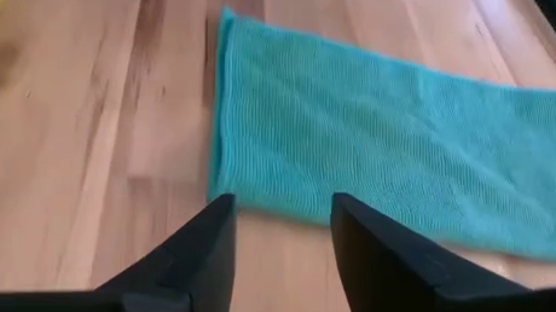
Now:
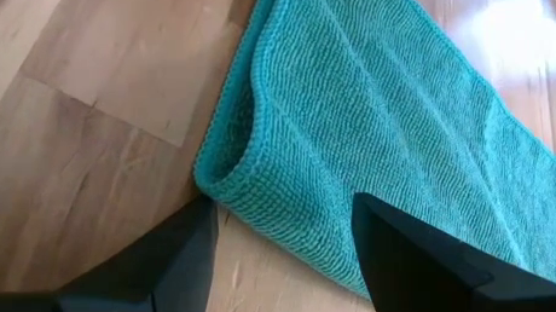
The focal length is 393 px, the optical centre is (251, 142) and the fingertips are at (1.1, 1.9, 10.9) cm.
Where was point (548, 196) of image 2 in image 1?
[508, 118]
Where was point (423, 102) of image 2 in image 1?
[354, 98]
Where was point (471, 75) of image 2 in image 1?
[395, 61]
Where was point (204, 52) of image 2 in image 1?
[195, 128]
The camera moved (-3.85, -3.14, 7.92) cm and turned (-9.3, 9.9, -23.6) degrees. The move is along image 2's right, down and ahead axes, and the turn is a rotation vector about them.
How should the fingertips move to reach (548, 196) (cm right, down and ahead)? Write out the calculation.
In image 1: (508, 118)
Lens distortion: small
Without the rotation = (508, 118) rotated by (9.3, -9.9, 23.6) degrees = (424, 143)
Shift in x = 424 - 548 = -124 px
Pixels from centre = 424 - 251 = 173 px
Depth = (focal length · move right - pixels from centre · move ahead) / shift = (393 · (-3.85) - 173 · 7.92) / (-124) = (-1513.05 - 1370.16) / (-124) = -2883.21 / (-124) = 23.3 cm
Right of the camera ≈ 17.9 cm
Down from the camera ≈ 3.2 cm
From the fingertips = (right, down, depth) - fingertips = (17.9, 3.2, 23.3) - (1.1, 1.9, 10.9) = (16.8, 1.3, 12.4) cm
Would the fingertips close on that exact spot? no
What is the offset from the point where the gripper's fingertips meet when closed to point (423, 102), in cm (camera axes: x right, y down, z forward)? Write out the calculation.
In image 1: (354, 98)
Lens distortion: small
Without the rotation = (354, 98) rotated by (9.3, -9.9, 23.6) degrees = (309, 67)
Shift in x = 309 - 423 = -114 px
Pixels from centre = 309 - 251 = 58 px
Depth = (focal length · move right - pixels from centre · move ahead) / shift = (393 · (-3.85) - 58 · 7.92) / (-114) = (-1513.05 - 459.36) / (-114) = -1972.41 / (-114) = 17.3 cm
Right of the camera = (x - centre x) · depth / focal length = (423 - 251) · 17.3 / 393 = 7.6 cm
Down from the camera = (y - centre y) · depth / focal length = (102 - 142) · 17.3 / 393 = -1.8 cm
From the fingertips = (right, down, depth) - fingertips = (7.6, -1.8, 17.3) - (1.1, 1.9, 10.9) = (6.5, -3.7, 6.4) cm
Would the fingertips close on that exact spot? no
